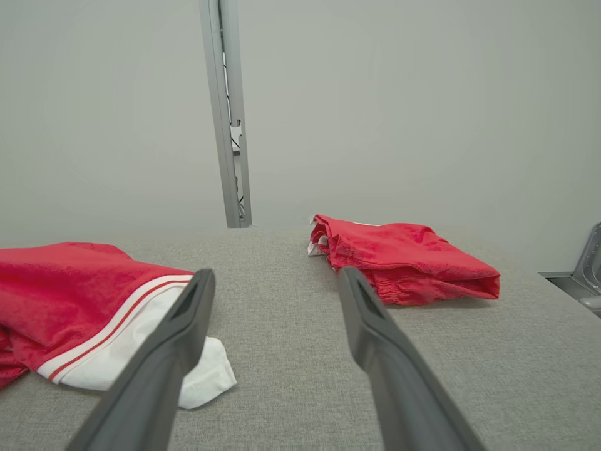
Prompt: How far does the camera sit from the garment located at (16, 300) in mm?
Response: 223 mm

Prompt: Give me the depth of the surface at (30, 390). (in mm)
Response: 203 mm

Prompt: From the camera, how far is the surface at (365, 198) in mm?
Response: 836 mm

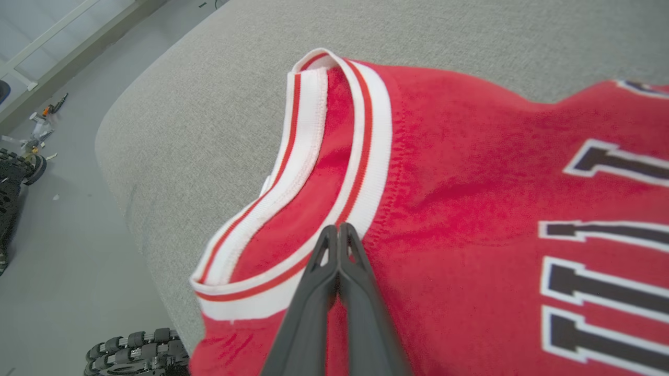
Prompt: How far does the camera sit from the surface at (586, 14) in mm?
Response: 192 mm

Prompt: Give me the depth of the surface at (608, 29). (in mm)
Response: 180 mm

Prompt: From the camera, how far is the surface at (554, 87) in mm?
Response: 165 mm

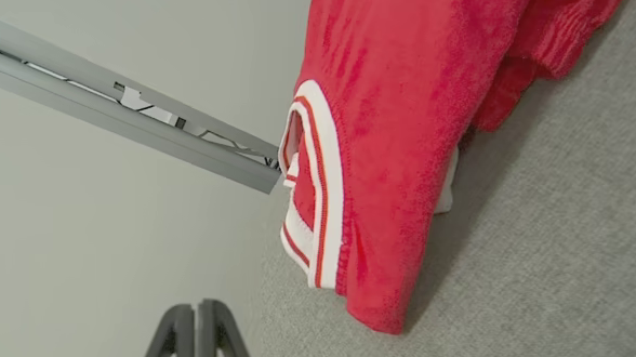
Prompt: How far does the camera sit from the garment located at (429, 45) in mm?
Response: 229 mm

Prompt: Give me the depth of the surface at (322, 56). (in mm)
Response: 302 mm

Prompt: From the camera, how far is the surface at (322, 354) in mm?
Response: 276 mm

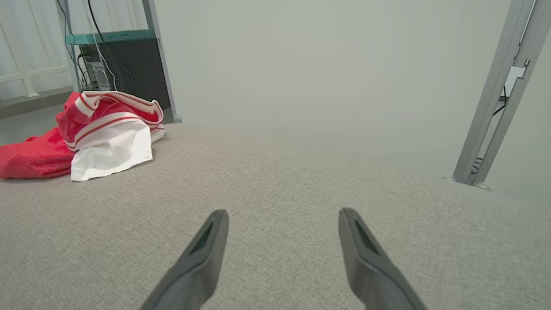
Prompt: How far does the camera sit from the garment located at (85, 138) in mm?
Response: 395 mm

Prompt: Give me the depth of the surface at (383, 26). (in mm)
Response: 638 mm

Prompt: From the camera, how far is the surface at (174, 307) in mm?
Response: 63 mm

